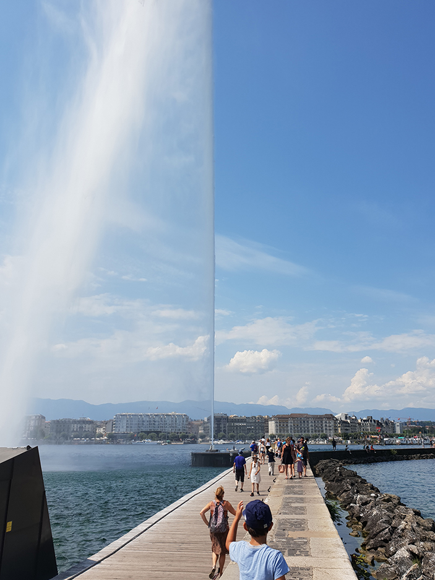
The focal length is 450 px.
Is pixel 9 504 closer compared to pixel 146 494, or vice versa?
pixel 9 504

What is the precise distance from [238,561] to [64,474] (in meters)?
64.9

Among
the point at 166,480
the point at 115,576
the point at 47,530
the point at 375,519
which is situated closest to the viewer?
the point at 115,576

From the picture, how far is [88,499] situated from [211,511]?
27.2 m

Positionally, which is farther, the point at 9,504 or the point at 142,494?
the point at 142,494

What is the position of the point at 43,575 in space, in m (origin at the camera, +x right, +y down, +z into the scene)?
(-4.02, 6.65, 10.68)

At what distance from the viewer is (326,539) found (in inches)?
418

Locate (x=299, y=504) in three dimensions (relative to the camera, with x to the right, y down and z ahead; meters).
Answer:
(2.89, 7.54, 15.96)

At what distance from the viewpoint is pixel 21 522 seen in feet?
33.7

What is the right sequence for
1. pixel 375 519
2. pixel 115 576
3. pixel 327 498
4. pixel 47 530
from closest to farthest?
pixel 115 576
pixel 47 530
pixel 375 519
pixel 327 498

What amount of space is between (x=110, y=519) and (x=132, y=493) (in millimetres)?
11678

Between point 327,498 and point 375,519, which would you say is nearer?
point 375,519

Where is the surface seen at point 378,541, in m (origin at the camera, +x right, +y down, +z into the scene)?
(5.63, 8.83, 15.86)

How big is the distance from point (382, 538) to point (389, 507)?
17.1 feet

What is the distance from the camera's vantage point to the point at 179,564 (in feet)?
32.5

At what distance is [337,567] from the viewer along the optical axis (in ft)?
27.5

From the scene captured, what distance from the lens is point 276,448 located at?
3854 centimetres

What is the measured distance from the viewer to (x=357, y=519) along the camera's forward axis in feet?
70.3

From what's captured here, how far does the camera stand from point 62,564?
14712mm

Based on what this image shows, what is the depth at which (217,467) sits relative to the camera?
6087cm

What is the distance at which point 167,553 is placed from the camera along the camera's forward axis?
10749 millimetres

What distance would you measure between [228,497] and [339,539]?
8698 mm

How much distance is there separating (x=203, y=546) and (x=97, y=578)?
10.3 feet
